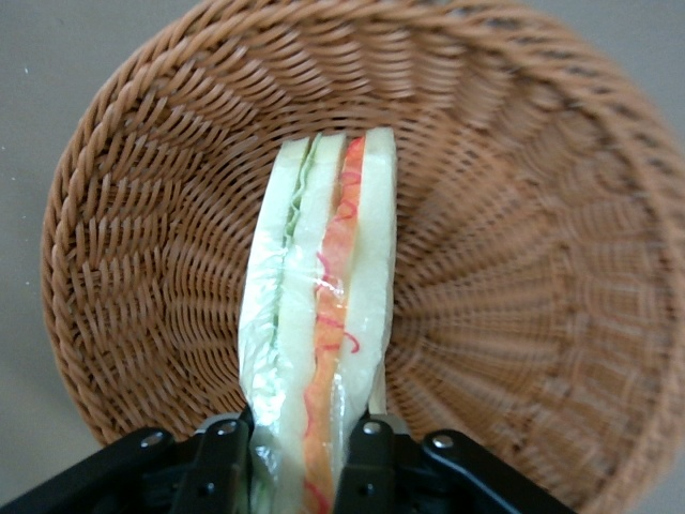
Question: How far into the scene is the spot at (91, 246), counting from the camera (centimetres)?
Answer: 19.9 cm

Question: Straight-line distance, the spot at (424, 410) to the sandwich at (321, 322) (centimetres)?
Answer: 13.3 cm

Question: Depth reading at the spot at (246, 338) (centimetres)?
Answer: 13.6 cm

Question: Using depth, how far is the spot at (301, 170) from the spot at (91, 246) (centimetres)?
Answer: 11.6 cm

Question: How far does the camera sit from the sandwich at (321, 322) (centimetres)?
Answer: 13.4 cm

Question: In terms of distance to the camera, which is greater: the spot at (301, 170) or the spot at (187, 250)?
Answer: the spot at (187, 250)

